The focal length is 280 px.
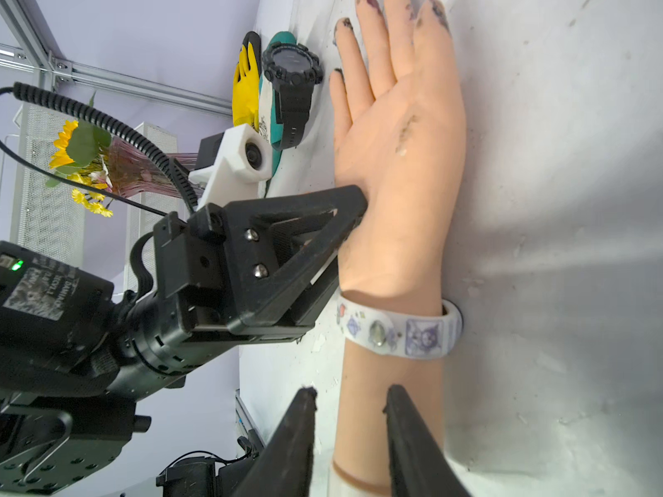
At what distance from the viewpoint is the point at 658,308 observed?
72mm

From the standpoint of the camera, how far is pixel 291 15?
344mm

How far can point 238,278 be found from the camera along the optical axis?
0.463 feet

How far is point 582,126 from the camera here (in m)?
0.09

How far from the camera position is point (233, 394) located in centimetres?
75.6

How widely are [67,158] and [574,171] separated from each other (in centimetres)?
55.3

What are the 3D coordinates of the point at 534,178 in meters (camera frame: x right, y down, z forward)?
(0.075, -0.024, 0.098)

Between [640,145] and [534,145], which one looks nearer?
[640,145]

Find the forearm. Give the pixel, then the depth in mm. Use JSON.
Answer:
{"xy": [366, 414], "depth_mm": 108}

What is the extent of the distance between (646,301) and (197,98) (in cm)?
92.6

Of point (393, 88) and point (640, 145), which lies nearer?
point (640, 145)

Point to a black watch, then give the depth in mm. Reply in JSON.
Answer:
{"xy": [294, 86], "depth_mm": 249}

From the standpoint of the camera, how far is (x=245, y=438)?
1.720ft

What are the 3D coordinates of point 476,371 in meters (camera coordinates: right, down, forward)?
(0.066, 0.051, 0.122)

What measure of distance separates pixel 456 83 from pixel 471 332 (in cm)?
9.9

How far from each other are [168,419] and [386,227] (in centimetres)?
80.3

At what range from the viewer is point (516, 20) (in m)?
0.10

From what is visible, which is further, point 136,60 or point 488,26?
point 136,60

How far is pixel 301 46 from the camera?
26.3cm
